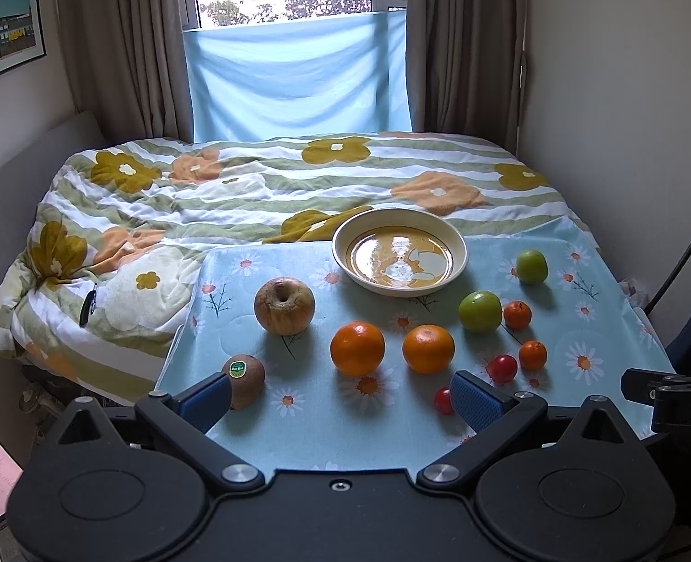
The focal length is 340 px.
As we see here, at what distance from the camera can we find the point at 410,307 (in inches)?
17.61

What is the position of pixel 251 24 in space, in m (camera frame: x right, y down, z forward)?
(-0.453, -1.271, 1.281)

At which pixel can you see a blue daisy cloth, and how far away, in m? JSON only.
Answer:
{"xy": [310, 429], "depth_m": 0.329}

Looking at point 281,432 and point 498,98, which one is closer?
point 281,432

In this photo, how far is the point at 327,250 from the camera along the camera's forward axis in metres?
0.542

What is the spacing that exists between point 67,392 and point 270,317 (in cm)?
110.2

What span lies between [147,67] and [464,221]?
5.050ft

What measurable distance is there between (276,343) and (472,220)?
0.709 meters

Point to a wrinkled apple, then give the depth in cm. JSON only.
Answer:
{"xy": [284, 306], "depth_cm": 38.4}

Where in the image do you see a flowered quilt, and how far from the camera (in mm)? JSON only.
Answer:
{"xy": [255, 196], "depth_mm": 1065}

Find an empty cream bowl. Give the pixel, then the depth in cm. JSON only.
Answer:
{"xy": [456, 251], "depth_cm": 49.9}

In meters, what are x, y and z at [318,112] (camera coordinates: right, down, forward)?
(-0.136, -0.859, 1.593)

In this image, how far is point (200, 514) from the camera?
45mm

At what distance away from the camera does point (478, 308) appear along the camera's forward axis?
1.261 ft

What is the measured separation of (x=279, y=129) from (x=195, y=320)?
1469 millimetres

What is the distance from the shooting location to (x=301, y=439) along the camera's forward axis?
0.321m

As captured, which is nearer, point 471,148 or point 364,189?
point 364,189

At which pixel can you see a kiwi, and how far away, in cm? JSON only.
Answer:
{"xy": [245, 381], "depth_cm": 33.7}

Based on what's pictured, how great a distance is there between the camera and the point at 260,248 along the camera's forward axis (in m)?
0.556

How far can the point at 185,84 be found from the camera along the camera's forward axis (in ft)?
4.454

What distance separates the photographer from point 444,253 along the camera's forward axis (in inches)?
20.26

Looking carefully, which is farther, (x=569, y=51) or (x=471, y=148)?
(x=471, y=148)
